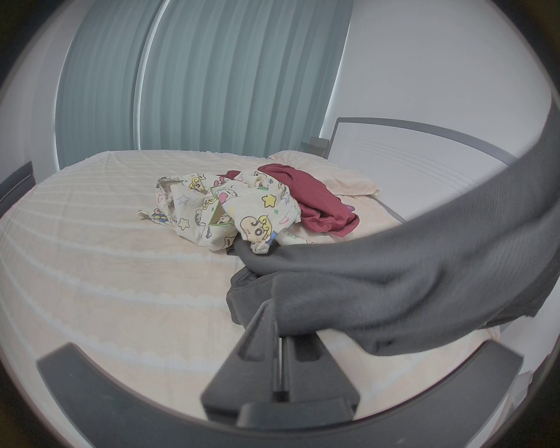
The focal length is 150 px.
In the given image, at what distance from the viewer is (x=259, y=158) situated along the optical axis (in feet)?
3.378

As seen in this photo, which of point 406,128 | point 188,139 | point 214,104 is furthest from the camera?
point 188,139

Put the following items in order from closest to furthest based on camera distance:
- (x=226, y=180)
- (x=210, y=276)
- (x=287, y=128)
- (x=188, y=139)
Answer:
1. (x=210, y=276)
2. (x=226, y=180)
3. (x=188, y=139)
4. (x=287, y=128)

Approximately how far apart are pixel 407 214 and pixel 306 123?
4.269ft

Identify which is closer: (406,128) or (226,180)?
(226,180)

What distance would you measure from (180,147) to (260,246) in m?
1.546

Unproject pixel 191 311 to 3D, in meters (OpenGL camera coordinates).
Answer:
(-0.109, -0.108, -0.155)

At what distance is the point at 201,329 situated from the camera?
0.140 m

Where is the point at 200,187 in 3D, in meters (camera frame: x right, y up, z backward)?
(-0.168, 0.079, -0.297)

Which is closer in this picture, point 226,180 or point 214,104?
point 226,180

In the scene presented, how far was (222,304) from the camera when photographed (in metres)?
0.174

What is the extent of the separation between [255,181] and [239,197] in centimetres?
11.6

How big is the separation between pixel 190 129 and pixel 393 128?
1.534m

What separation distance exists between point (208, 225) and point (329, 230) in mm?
268

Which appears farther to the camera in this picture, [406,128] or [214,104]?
[214,104]

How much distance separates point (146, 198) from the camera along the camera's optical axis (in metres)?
0.331

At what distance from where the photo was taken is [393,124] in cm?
57.2

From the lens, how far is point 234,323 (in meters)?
0.157

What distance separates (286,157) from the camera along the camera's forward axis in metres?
0.967

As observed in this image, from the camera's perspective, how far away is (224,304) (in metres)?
0.175

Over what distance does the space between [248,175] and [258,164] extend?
551 mm

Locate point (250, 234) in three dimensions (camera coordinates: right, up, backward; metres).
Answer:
(-0.035, -0.012, -0.180)

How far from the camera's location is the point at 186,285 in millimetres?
181
